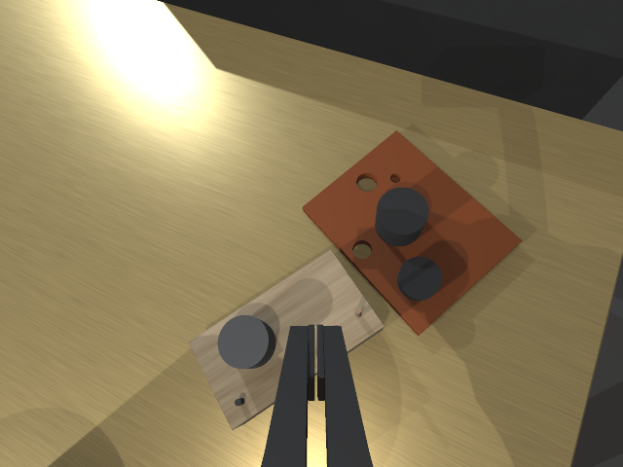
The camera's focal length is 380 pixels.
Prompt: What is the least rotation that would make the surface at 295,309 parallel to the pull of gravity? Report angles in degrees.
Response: about 90 deg

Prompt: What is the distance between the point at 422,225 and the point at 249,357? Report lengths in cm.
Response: about 17 centimetres

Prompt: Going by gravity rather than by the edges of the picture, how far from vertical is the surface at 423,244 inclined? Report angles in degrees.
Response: about 90 deg

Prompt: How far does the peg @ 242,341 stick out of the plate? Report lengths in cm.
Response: about 3 centimetres

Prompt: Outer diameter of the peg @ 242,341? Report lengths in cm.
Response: about 4 centimetres

